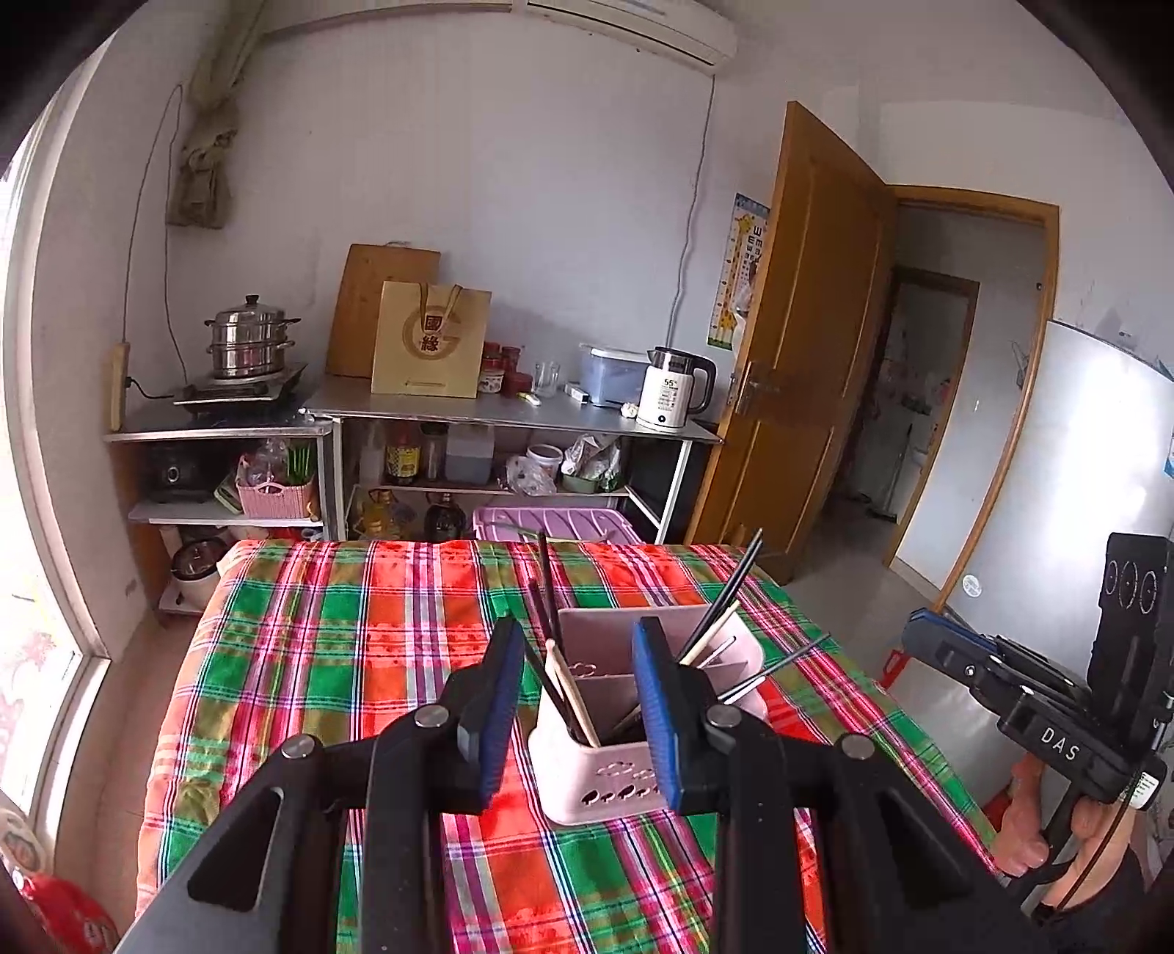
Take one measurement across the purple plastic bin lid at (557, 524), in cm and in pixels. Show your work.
Physical span ≈ 54.5 cm
Edge pixels: (473, 523), (631, 526)
Span in the image = √((631 − 473)² + (526 − 523)²) = 158 px
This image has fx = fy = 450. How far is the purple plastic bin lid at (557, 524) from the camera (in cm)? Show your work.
Depth = focal length × physical span / span in the image = 450 × 54.5 / 158 = 155.2 cm
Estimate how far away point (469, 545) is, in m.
0.600
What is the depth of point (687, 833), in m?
0.284
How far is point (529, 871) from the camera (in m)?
0.239
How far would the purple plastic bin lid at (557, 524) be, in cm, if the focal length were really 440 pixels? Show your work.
Depth = focal length × physical span / span in the image = 440 × 54.5 / 158 = 151.8 cm
